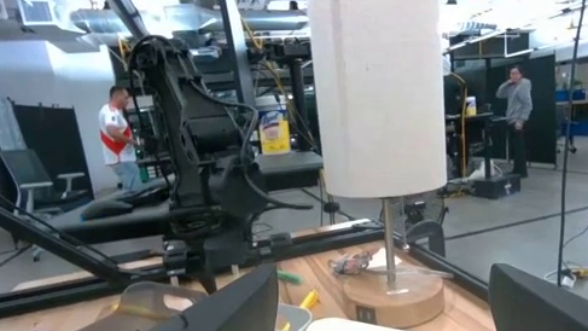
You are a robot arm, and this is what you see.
Given the gripper's current pointing direction, how far ahead of the fingertips is the paper-towel roll at [378, 70]? Reply in plain English.
I'd say 32.7 cm.

